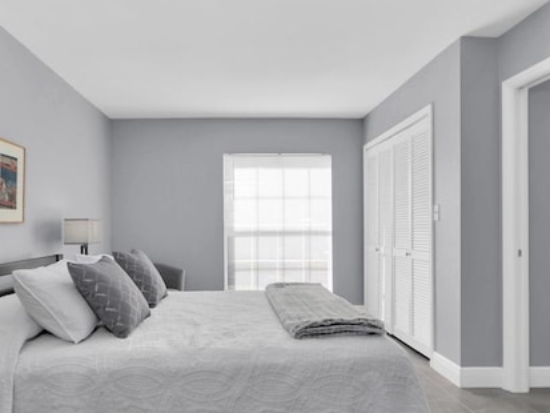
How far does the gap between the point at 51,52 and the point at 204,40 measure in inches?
48.3

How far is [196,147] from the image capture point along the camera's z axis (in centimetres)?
608

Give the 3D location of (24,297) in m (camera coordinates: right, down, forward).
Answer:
(-1.20, 0.44, 2.25)

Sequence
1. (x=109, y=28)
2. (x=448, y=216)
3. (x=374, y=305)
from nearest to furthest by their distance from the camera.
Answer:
(x=109, y=28) → (x=448, y=216) → (x=374, y=305)

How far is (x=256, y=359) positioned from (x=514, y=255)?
229 centimetres

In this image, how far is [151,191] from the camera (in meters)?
6.02

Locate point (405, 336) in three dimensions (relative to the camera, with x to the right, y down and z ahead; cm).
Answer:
(129, 130, 491)

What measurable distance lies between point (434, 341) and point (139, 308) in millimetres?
2597

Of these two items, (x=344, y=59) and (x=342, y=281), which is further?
(x=342, y=281)

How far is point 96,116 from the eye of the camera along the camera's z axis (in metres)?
5.37

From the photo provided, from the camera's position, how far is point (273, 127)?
20.4 feet

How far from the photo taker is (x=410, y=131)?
15.3 feet

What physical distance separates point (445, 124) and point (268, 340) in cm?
247

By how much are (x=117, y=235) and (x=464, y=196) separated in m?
4.13

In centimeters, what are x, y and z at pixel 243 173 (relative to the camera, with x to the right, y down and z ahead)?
(-42, -42, 617)

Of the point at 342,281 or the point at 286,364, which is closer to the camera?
the point at 286,364

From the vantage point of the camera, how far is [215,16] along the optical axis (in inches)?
121

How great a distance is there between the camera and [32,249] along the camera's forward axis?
3.61 meters

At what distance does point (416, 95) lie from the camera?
14.8 ft

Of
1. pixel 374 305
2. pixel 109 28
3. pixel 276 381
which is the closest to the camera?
pixel 276 381

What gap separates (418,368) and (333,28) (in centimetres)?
277

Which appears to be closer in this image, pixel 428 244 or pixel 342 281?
pixel 428 244

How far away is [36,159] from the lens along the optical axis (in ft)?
12.2
